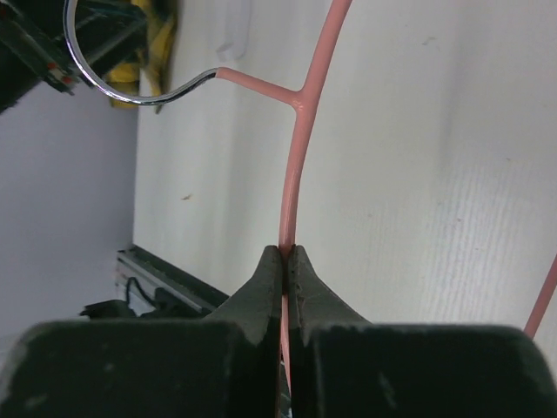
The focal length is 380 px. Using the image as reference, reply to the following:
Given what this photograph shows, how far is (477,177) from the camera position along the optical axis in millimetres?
284

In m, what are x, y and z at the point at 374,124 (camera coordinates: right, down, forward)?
(0.091, -0.080, 0.352)

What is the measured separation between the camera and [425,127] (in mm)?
315

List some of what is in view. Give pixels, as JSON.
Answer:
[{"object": "wire hook", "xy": [110, 91]}]

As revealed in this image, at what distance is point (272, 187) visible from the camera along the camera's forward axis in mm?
460

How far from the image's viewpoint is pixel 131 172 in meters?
0.844

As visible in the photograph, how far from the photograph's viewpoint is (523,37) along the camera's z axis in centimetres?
26.0

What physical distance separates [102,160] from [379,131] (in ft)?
2.126

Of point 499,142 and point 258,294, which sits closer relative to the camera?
point 258,294

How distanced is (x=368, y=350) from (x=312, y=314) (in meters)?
0.048

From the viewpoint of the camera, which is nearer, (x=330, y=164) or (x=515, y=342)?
(x=515, y=342)

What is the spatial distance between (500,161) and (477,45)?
0.300 ft

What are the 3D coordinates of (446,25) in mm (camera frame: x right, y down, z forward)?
(136, -149, 300)

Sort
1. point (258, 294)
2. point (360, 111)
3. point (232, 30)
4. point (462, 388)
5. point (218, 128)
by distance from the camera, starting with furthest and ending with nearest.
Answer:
point (218, 128) → point (232, 30) → point (360, 111) → point (258, 294) → point (462, 388)

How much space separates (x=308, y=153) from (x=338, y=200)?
0.217ft

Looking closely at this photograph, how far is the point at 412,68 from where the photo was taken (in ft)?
1.059

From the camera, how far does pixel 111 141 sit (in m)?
0.805

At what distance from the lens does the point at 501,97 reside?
0.271 m
